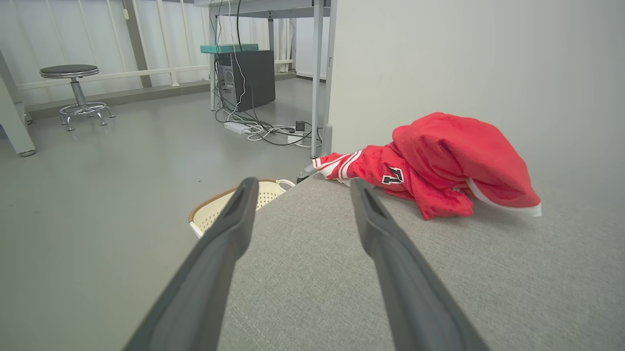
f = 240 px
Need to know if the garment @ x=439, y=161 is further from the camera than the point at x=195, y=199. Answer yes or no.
no

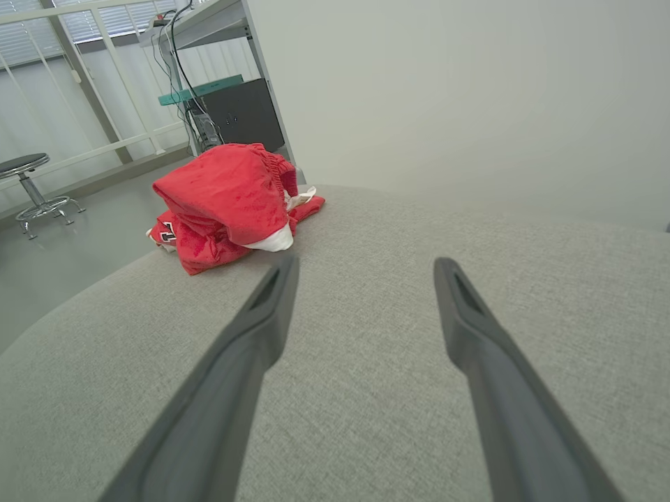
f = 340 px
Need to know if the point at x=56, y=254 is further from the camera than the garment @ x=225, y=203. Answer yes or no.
yes

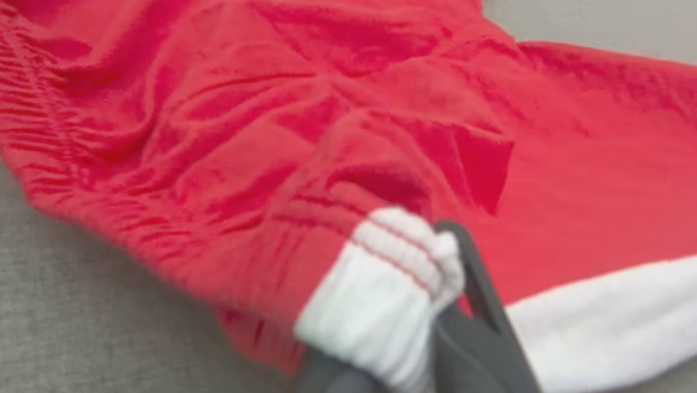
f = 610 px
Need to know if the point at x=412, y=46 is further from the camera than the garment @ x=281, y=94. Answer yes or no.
yes

